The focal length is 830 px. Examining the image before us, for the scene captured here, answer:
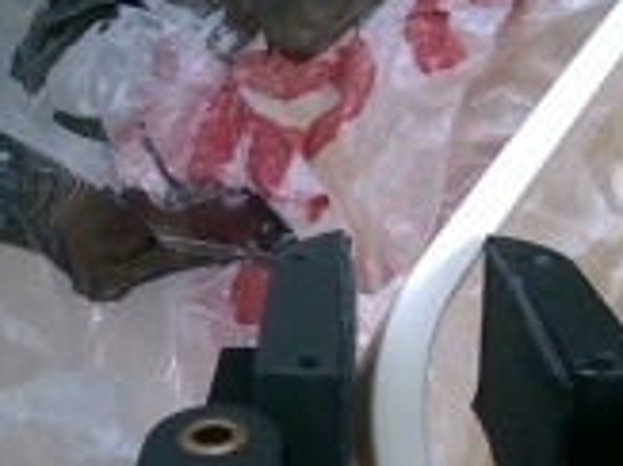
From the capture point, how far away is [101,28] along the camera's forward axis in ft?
0.446

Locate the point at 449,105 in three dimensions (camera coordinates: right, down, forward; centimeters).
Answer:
(2.6, -2.4, 15.4)

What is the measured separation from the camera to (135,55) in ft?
0.435

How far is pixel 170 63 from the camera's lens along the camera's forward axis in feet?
0.444

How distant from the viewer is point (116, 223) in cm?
10.1

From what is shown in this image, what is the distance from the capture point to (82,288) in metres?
0.095

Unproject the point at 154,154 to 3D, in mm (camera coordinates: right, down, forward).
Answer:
(-22, -11, 119)

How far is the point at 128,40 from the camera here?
13.5 centimetres

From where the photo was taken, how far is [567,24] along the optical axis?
0.170 meters

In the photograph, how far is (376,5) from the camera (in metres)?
0.170

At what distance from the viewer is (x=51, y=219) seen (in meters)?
0.093
